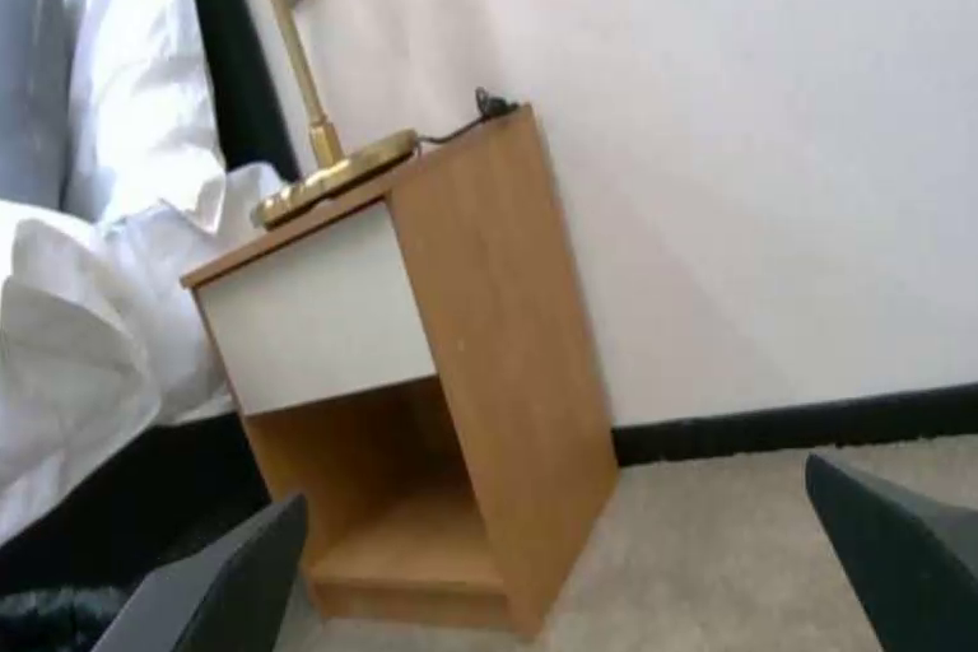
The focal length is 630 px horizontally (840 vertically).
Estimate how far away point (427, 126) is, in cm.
96.5
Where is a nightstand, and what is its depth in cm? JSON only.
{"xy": [401, 334], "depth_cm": 67.9}
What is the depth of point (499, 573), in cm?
73.7
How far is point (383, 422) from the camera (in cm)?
109.5
